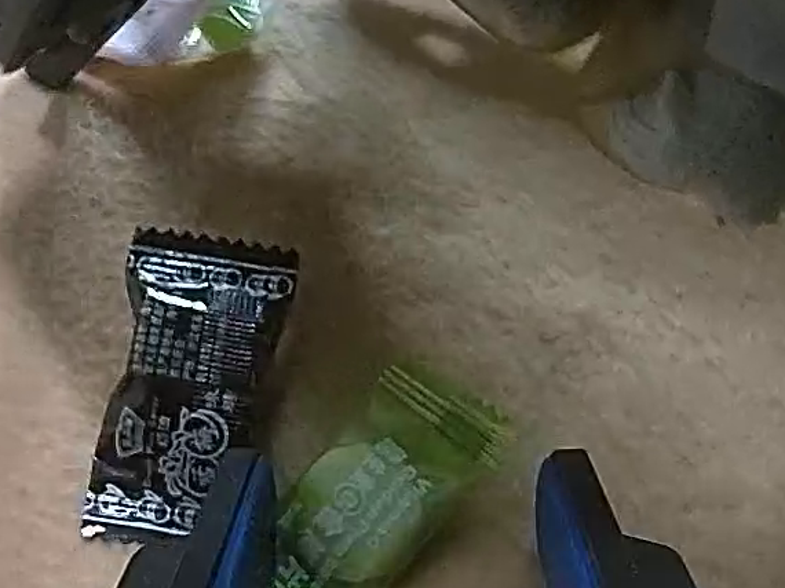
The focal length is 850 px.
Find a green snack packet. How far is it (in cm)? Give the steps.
Pixel: (357, 517)
Endpoints: (309, 468), (417, 553)
Size in the image = sqrt((417 - 309)^2 + (553 - 468)^2) = 137 px
Physical size: about 2.1 cm
Depth = focal length * physical size / size in the image = 850 * 2.1 / 137 = 13.0 cm
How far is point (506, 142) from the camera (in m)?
0.19
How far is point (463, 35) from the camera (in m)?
0.21
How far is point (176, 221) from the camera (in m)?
0.16
